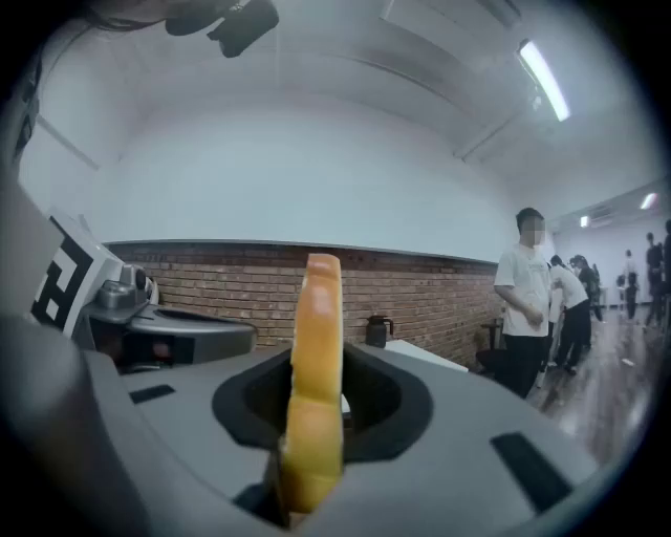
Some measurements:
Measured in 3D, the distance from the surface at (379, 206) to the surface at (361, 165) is 0.362 metres.
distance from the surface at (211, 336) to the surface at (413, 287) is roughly 1.323 metres
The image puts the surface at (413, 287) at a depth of 1.185 metres.
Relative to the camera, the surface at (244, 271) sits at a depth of 0.947 metres.
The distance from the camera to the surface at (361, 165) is 1.073 metres.
